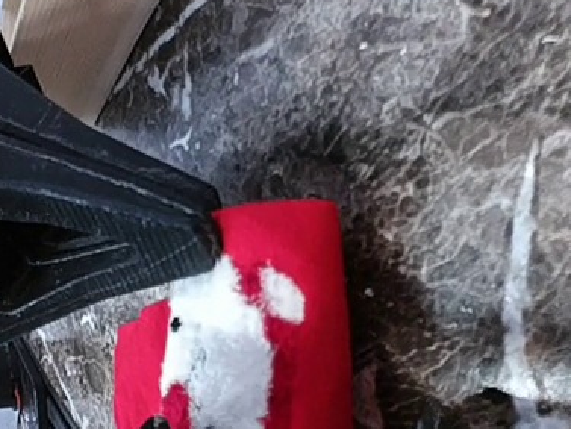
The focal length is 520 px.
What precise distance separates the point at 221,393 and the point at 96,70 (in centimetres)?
17.5

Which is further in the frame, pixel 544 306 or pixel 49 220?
pixel 49 220

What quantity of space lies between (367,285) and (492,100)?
46 millimetres

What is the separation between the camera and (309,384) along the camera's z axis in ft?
0.303

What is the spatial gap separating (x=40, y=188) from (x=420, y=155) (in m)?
0.073

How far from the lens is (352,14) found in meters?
0.112

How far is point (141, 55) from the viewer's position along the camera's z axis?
0.208 meters

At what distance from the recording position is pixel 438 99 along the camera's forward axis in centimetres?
9.4

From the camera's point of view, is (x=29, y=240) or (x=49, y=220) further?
(x=29, y=240)

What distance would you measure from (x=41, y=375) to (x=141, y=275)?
1.135ft

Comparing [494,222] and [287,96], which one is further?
[287,96]

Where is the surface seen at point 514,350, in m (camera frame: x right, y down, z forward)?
(0.039, 0.023, 0.080)

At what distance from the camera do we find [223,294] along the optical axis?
100 millimetres

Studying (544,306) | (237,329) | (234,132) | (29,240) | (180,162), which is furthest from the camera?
(180,162)

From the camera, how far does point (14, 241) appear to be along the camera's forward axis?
4.89 inches

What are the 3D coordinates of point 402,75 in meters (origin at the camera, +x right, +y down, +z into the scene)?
(0.024, -0.028, 0.101)

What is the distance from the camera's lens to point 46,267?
0.120 m

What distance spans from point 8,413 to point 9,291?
0.609 meters

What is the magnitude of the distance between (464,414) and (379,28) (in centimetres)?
8.0

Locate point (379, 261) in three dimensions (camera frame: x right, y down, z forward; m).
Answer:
(0.019, 0.010, 0.105)

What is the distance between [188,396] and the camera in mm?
95

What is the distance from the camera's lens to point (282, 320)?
9.5 centimetres

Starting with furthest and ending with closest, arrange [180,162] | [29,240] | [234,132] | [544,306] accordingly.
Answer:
1. [180,162]
2. [234,132]
3. [29,240]
4. [544,306]
